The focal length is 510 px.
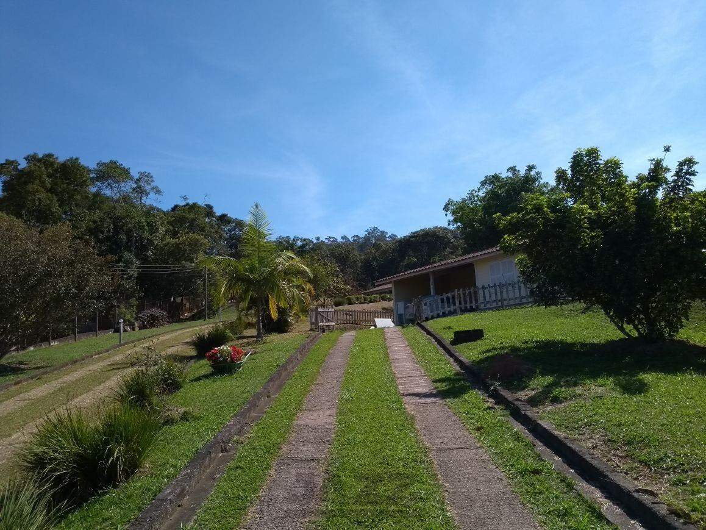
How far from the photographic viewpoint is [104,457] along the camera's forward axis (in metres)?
5.37

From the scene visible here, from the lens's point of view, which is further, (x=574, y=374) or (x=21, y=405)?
(x=21, y=405)

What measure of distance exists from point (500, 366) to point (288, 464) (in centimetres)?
458

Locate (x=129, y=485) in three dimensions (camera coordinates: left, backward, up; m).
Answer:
(2.27, -5.20, -2.25)

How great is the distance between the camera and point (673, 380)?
6.94 meters

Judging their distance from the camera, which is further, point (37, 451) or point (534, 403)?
point (534, 403)

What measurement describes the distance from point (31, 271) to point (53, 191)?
2726cm

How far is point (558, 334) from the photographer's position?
1134cm

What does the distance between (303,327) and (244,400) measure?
15603 mm

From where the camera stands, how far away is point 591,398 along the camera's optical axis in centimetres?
647

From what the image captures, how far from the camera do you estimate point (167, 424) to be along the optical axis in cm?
751

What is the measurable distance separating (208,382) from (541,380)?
270 inches

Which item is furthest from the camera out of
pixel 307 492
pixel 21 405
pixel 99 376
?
pixel 99 376

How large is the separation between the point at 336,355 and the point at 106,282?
38.1ft

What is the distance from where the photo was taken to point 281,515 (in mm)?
4344

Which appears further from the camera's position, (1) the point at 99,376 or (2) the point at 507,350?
(1) the point at 99,376

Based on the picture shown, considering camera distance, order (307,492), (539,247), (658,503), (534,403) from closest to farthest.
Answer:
1. (658,503)
2. (307,492)
3. (534,403)
4. (539,247)

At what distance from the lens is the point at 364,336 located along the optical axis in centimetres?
1733

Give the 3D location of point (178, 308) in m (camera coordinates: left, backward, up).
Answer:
(16.13, -47.22, -4.05)

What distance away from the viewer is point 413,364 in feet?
36.6

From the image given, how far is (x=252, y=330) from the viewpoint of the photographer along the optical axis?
942 inches

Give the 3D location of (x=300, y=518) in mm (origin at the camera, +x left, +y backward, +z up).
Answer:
(435, -4262, -2114)

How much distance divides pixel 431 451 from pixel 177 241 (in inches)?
1624
